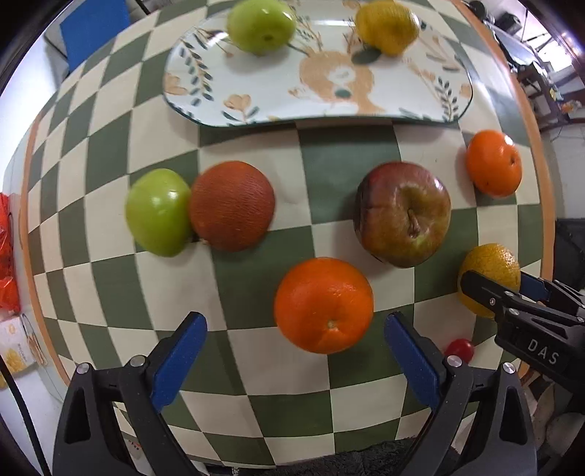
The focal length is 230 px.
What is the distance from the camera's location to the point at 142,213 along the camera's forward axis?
0.377 feet

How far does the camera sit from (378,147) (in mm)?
153

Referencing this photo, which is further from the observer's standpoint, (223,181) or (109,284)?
(109,284)

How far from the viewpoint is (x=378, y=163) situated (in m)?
0.154

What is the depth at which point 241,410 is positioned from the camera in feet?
0.593

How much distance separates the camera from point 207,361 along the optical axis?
17.5 centimetres

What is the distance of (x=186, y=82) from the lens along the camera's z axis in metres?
0.132

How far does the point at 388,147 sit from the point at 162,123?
0.639 feet

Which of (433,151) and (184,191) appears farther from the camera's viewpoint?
(433,151)

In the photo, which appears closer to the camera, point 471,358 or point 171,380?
point 171,380

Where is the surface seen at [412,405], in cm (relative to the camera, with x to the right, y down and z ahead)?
(13.1, 17.3, 17.9)

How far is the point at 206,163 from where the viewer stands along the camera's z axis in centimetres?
15.6

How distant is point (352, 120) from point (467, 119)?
0.130m

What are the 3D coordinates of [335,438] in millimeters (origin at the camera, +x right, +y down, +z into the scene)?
(47, 214, 184)

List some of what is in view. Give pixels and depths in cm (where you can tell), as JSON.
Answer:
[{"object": "brown-red fruit", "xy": [231, 204], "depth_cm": 11.1}, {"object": "floral plate", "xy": [255, 117], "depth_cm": 13.1}, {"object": "green apple", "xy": [157, 212], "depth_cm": 11.7}, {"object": "yellow citrus", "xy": [387, 26]}, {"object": "bright orange", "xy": [324, 305], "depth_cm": 11.7}, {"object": "red apple", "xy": [402, 214], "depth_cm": 10.5}]

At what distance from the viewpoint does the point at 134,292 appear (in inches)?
6.66

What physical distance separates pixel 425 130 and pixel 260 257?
17.6 cm

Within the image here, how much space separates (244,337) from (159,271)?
0.092m
